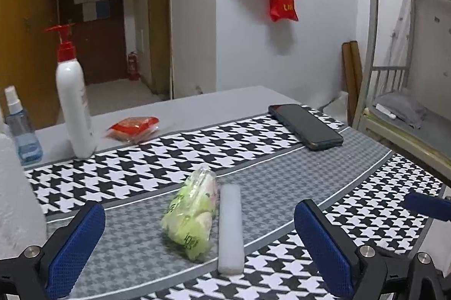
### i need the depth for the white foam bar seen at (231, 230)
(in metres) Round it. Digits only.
0.21

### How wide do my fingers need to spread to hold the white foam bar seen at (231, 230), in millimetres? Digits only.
23

